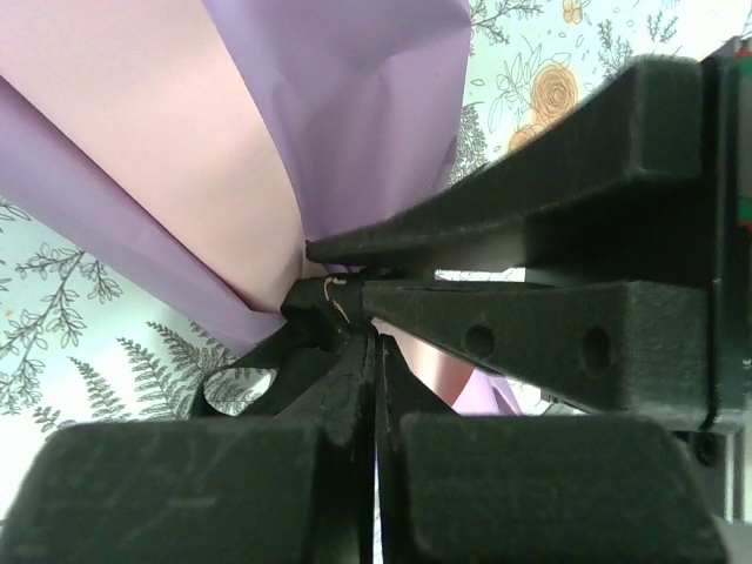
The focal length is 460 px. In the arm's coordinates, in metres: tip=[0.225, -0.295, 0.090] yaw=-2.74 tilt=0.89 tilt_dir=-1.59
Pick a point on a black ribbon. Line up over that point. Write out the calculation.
Black ribbon: pixel (308, 320)
Spot straight below the gripper: (375, 340)
Error right in the image ≈ -0.017 m
Error up in the image ≈ 0.005 m
Image right, in the arm's axes = (cos(yaw), sin(yaw)) = (cos(-2.74), sin(-2.74)) = (-0.920, -0.391)
Image up, in the arm's axes = (-sin(yaw), cos(yaw)) = (0.391, -0.920)
Move = error right · image right + error up · image up = -0.017 · (-0.920, -0.391) + 0.005 · (0.391, -0.920) = (0.018, 0.002) m
Target = tip + move = (0.225, -0.295) + (0.018, 0.002) = (0.243, -0.293) m
Distance to move = √(0.018² + 0.002²) = 0.018 m
Lined up before the move (within 0.02 m)? 0.018 < 0.02, so yes
